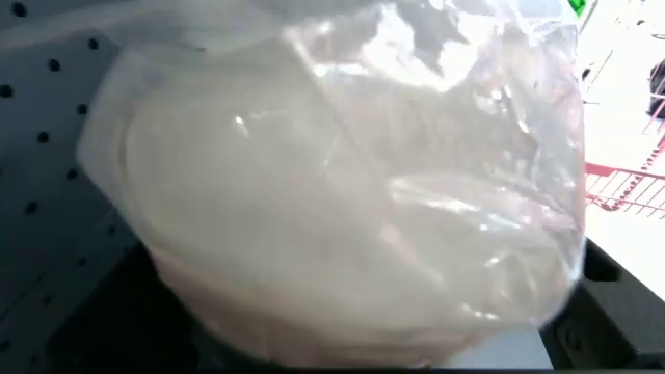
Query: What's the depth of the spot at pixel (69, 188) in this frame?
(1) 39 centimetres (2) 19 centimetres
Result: (2) 19 centimetres
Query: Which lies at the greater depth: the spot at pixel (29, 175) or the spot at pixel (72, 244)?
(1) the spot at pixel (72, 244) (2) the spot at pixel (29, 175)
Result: (1) the spot at pixel (72, 244)
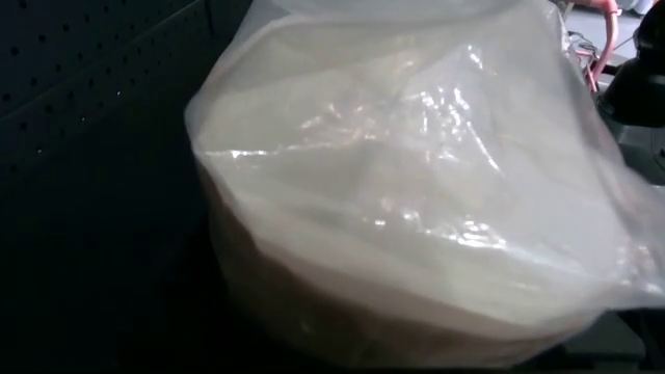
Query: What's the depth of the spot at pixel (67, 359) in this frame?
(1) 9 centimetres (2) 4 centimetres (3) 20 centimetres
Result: (3) 20 centimetres
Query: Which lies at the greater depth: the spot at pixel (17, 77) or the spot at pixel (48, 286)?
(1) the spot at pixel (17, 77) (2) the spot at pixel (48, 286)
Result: (1) the spot at pixel (17, 77)
